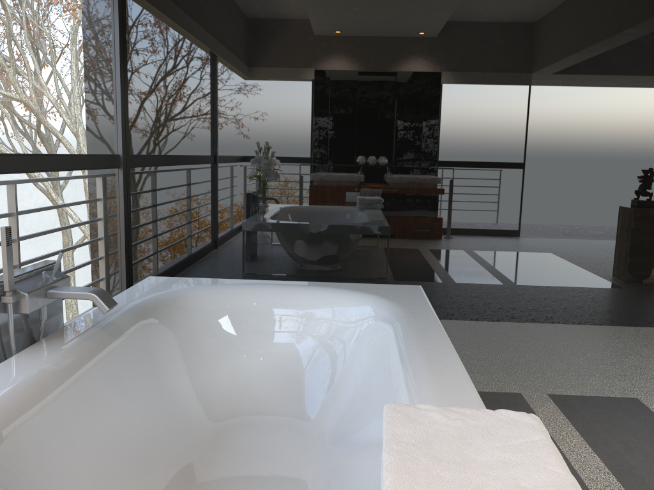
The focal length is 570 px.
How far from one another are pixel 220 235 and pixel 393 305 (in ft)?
6.21

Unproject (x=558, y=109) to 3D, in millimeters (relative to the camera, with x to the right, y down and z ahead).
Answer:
(1511, -849, 3696)

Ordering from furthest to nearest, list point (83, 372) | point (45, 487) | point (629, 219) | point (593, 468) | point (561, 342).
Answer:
1. point (629, 219)
2. point (561, 342)
3. point (593, 468)
4. point (83, 372)
5. point (45, 487)

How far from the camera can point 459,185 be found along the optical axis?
12.4ft

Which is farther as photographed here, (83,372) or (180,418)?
(180,418)

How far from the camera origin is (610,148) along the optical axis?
3.72 meters

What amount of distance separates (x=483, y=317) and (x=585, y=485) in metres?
1.99

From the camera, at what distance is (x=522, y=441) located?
38.2 inches

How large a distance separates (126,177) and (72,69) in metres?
10.5

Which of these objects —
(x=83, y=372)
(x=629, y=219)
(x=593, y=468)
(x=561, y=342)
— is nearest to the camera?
(x=83, y=372)

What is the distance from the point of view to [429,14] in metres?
3.65

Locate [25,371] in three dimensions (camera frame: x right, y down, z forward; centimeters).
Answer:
(-82, 36, 154)

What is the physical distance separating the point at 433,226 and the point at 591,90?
1.33m

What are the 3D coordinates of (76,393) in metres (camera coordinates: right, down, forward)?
(-0.72, 0.45, 1.63)

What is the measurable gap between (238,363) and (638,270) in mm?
2842

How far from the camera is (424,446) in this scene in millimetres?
940

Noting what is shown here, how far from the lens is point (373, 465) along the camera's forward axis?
1.56 m

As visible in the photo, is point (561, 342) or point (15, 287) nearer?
point (15, 287)

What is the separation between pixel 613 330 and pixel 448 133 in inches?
67.5

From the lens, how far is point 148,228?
3.93 metres

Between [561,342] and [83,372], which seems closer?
[83,372]

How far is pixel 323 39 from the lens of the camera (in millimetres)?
3699

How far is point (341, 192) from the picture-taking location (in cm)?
384
